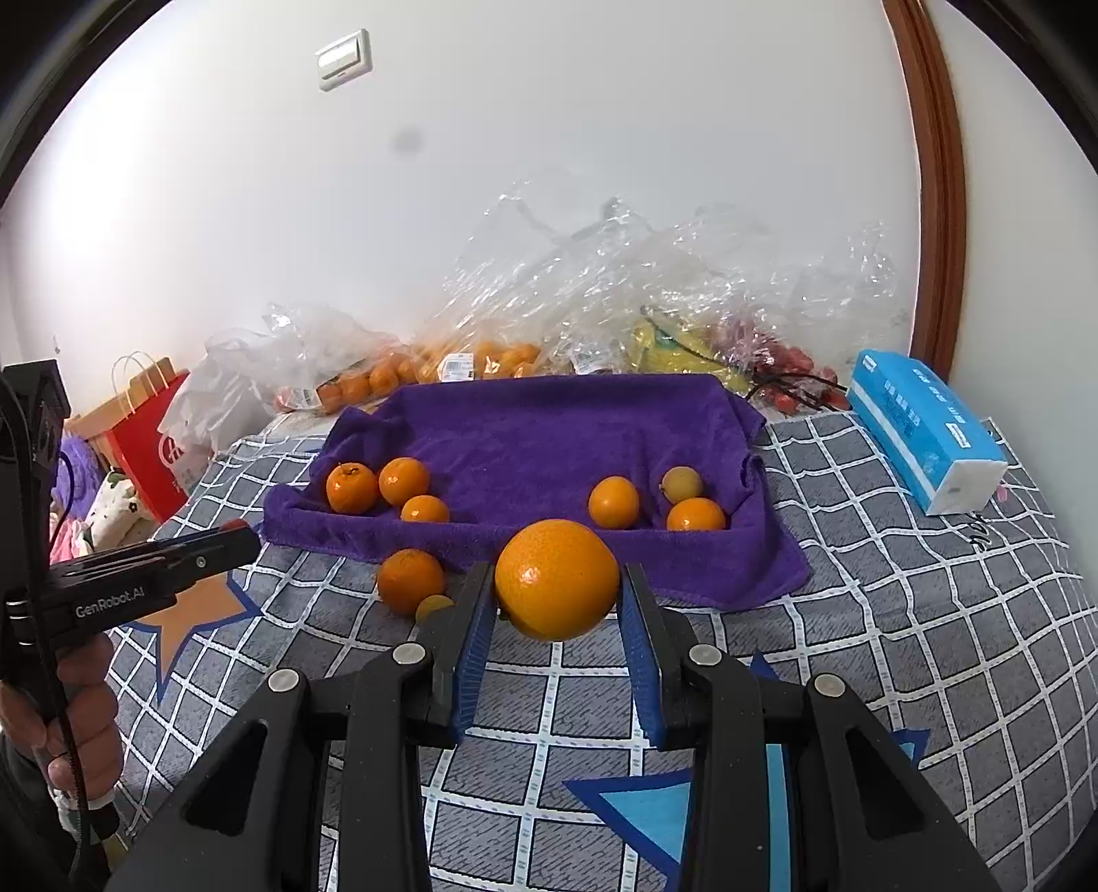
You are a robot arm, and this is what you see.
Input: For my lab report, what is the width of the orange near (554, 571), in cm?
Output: Probably around 3.1 cm.
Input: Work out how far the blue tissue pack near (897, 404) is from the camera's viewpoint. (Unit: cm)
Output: Depth: 25.2 cm.
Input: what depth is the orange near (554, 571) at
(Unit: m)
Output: Approximately 0.103 m.
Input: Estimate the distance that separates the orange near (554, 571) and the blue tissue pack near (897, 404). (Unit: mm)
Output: About 318 mm, straight-line.
